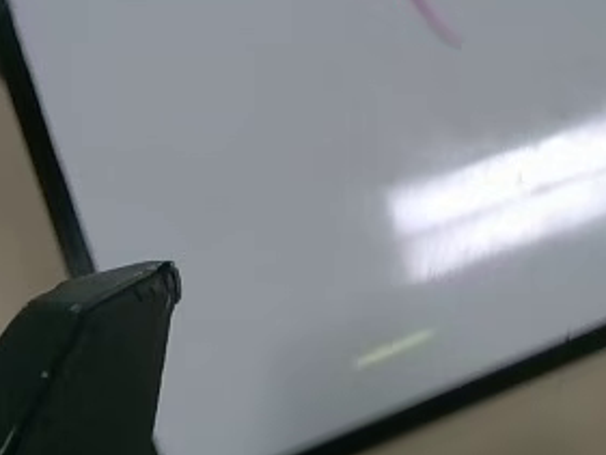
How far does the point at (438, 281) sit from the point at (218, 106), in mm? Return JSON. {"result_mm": 50}
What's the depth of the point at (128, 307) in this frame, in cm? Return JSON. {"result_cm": 8.8}
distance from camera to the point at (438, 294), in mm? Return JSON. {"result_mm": 149}
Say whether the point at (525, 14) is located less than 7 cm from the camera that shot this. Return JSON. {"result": false}
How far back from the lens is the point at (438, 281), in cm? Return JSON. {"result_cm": 14.9}
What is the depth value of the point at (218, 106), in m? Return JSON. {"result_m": 0.156}
